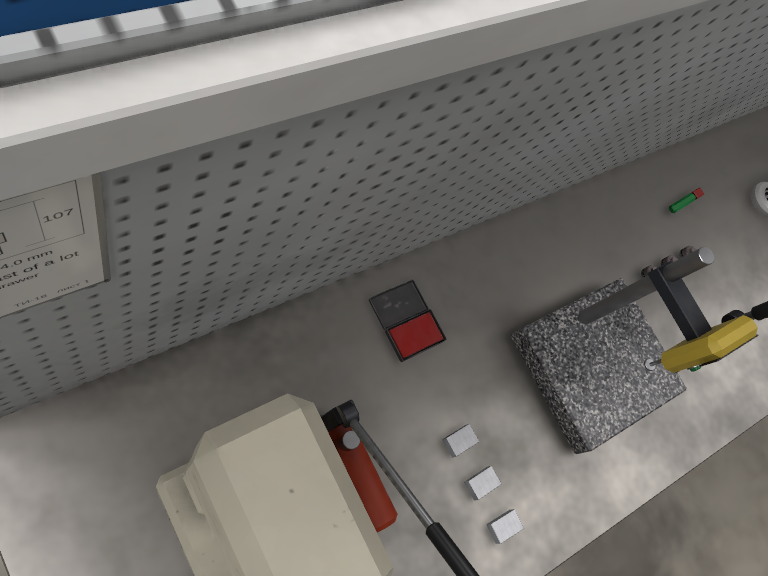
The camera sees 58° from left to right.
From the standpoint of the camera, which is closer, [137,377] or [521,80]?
[521,80]

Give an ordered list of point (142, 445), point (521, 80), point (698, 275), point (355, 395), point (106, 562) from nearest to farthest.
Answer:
point (521, 80)
point (106, 562)
point (142, 445)
point (355, 395)
point (698, 275)

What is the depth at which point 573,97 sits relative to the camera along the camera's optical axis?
3.325 feet

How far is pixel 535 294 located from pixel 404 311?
1.045ft

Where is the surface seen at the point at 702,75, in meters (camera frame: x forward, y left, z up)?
(1.274, -0.581, 0.387)

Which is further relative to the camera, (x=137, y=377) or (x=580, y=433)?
(x=580, y=433)

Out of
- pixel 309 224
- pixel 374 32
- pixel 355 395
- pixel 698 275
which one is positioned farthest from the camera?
pixel 698 275

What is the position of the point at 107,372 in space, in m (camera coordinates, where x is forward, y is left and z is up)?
(1.192, 0.472, -0.144)

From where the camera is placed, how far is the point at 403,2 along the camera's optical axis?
542mm

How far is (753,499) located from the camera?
259.6cm

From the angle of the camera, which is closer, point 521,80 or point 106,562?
point 521,80

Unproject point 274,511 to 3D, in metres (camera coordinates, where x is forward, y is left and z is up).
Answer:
(0.800, 0.125, -0.256)

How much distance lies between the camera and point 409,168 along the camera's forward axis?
0.952 metres

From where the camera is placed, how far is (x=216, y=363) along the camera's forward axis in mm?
1273

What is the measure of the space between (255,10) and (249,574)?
23.77 inches

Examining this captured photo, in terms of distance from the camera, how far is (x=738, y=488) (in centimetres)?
259.1

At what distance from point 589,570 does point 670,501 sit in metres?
0.424

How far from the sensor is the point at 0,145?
1.343 feet

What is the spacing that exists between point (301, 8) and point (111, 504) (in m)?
0.936

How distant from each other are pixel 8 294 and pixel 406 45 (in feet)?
1.519

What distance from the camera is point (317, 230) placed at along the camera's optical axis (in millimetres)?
1014

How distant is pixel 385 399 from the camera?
1354 millimetres

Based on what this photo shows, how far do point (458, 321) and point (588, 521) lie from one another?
47.8cm
